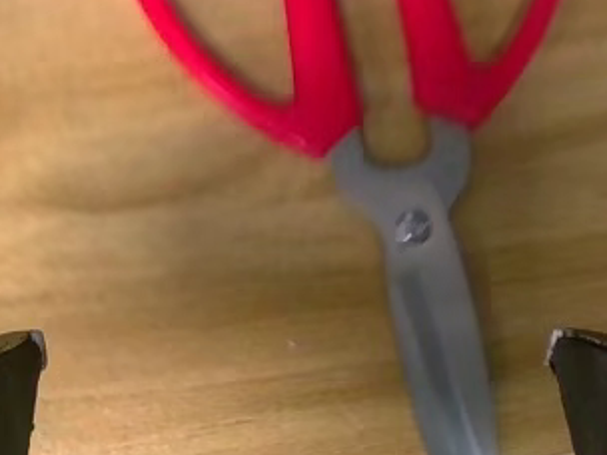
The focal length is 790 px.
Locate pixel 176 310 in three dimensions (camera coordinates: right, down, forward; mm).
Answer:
(-24, 16, 147)

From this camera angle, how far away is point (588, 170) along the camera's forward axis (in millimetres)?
151

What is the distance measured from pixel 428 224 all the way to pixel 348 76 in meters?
0.032

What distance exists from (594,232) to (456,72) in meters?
0.039

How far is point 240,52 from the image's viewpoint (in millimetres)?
155

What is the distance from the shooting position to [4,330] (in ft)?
0.481

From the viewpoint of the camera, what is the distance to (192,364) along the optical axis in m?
0.145

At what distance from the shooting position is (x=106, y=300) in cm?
14.7

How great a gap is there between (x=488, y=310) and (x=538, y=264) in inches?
0.49

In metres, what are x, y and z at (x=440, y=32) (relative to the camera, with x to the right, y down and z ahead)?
(0.025, -0.036, 0.152)

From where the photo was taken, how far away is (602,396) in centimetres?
9.5

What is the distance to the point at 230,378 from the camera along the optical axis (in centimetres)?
14.5

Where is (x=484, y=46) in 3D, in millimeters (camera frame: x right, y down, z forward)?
(34, -34, 155)

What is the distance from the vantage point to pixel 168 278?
14.8cm

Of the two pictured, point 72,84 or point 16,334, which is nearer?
point 16,334

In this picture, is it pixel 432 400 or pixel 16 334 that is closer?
pixel 16 334

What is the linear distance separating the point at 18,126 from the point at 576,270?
4.29 inches

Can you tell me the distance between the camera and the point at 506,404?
145 mm

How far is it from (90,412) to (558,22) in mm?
114

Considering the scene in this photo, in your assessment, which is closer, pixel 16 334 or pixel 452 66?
pixel 16 334

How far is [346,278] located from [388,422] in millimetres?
28
